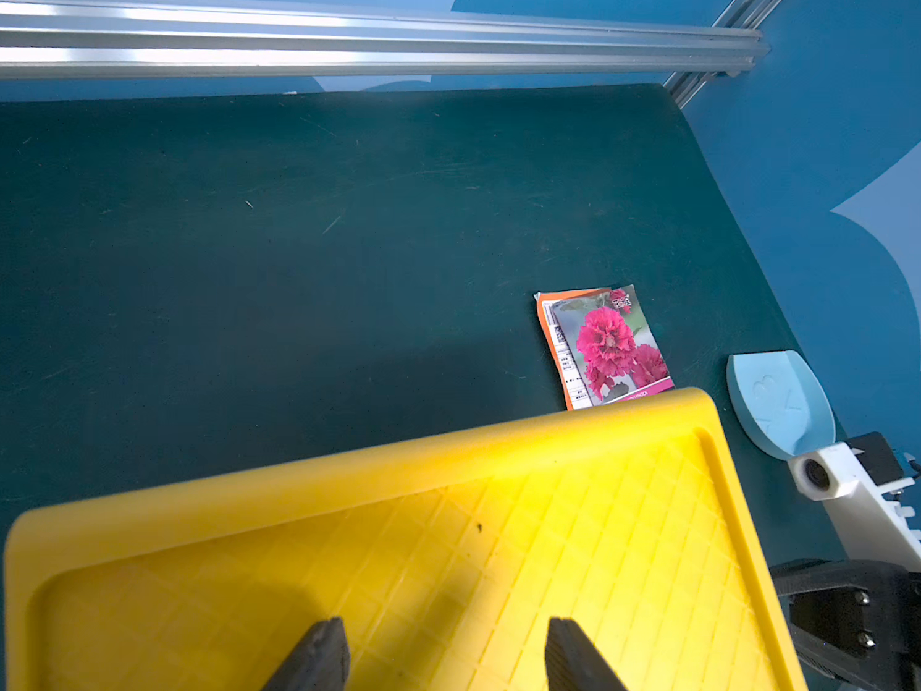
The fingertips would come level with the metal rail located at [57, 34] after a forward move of 25 centimeters.
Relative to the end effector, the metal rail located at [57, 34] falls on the left.
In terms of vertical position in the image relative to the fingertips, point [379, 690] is further down.
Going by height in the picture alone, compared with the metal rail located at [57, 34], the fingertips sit lower.
